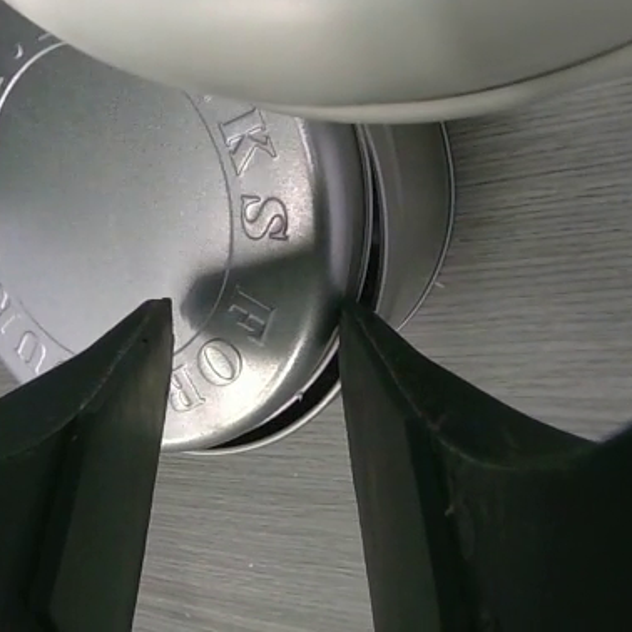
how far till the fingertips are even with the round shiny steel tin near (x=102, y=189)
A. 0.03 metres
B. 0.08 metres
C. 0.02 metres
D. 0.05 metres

A

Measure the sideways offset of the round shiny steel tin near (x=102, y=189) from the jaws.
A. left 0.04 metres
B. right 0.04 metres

A

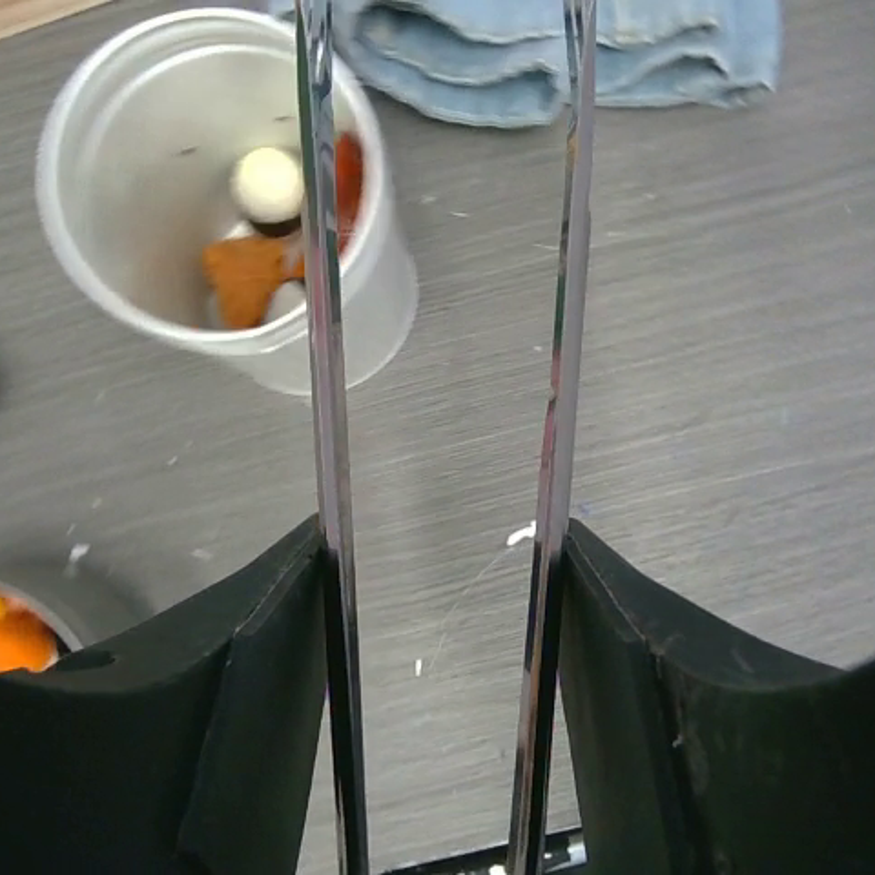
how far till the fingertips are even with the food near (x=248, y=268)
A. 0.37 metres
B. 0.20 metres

B

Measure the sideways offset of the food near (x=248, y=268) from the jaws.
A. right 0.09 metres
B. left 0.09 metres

B

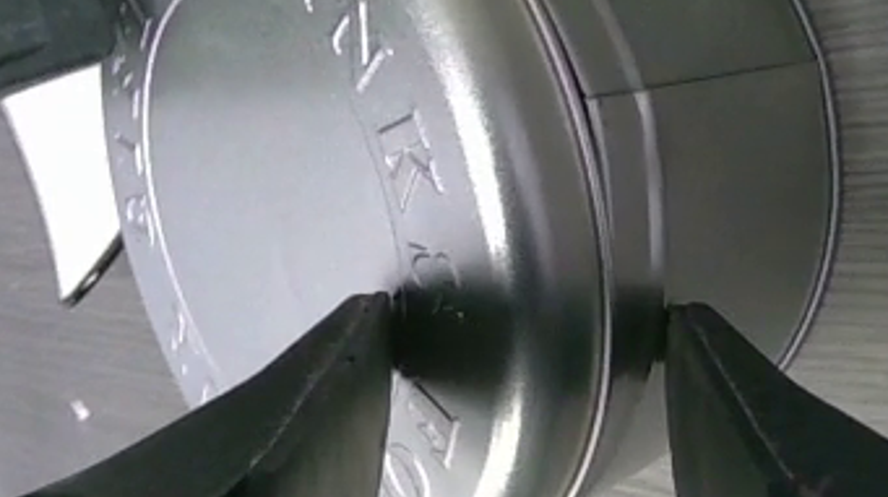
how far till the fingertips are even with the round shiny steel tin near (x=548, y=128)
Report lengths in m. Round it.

0.01 metres

